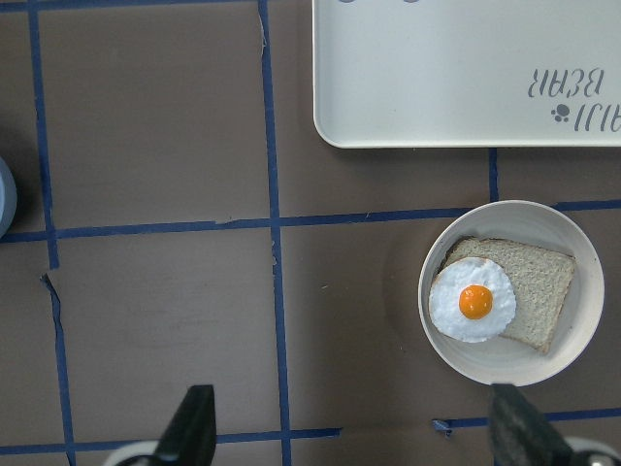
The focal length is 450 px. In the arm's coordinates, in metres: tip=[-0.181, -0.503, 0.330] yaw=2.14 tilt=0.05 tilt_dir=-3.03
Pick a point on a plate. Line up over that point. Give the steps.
Plate: pixel (499, 359)
Going straight down, the gripper lands at: (317, 268)
Offset right in the picture ≈ 0.198 m
Offset up in the picture ≈ -0.103 m
Picture right, in the arm's axes = (cos(yaw), sin(yaw)) = (cos(2.14), sin(2.14)) = (-0.539, 0.842)
Picture up, in the arm's axes = (-sin(yaw), cos(yaw)) = (-0.842, -0.539)
Move = offset right · picture right + offset up · picture up = 0.198 · (-0.539, 0.842) + (-0.103) · (-0.842, -0.539) = (-0.020, 0.222) m
Target = tip + move = (-0.181, -0.503) + (-0.020, 0.222) = (-0.201, -0.281) m
Distance to move = √((-0.020)² + 0.222²) = 0.223 m
Lined up before moving (within 0.02 m)? 0.223 ≥ 0.02, so no
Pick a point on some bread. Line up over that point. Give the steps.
Bread: pixel (539, 272)
Going straight down, the gripper lands at: (317, 268)
Offset right in the picture ≈ 0.236 m
Offset up in the picture ≈ -0.005 m
Picture right, in the arm's axes = (cos(yaw), sin(yaw)) = (cos(2.14), sin(2.14)) = (-0.539, 0.842)
Picture up, in the arm's axes = (-sin(yaw), cos(yaw)) = (-0.842, -0.539)
Move = offset right · picture right + offset up · picture up = 0.236 · (-0.539, 0.842) + (-0.005) · (-0.842, -0.539) = (-0.123, 0.201) m
Target = tip + move = (-0.181, -0.503) + (-0.123, 0.201) = (-0.304, -0.302) m
Distance to move = √((-0.123)² + 0.201²) = 0.236 m
Lined up before moving (within 0.02 m)? 0.236 ≥ 0.02, so no
